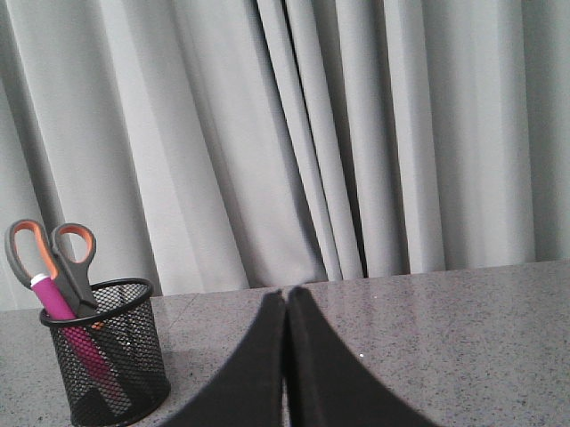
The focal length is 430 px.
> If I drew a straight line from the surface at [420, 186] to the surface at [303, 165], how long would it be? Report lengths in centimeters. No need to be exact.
16 centimeters
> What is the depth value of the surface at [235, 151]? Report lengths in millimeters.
625 millimeters
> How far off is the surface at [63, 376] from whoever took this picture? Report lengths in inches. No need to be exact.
14 inches
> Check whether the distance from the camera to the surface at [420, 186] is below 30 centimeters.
no
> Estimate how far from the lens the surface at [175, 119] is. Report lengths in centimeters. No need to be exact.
59 centimeters
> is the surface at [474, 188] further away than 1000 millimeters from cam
no
